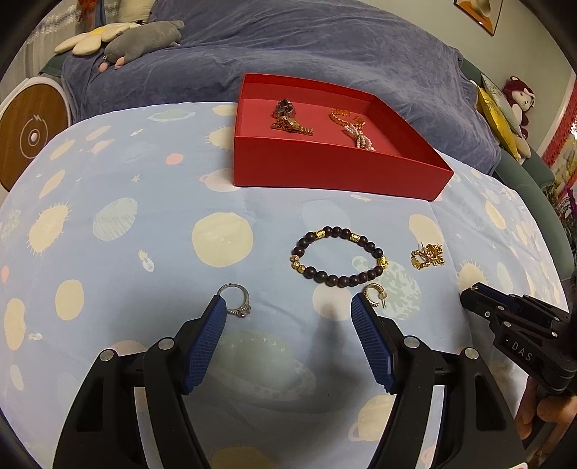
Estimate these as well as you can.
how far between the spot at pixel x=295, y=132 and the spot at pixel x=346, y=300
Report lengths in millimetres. approx. 217 mm
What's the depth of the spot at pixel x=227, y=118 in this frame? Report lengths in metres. approx. 0.262 m
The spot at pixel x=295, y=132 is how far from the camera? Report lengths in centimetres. approx. 26.2 cm
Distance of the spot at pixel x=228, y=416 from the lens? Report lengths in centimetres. approx. 9.0 cm
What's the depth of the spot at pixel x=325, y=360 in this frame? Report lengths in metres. approx. 0.118 m
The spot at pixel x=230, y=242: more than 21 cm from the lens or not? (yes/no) no
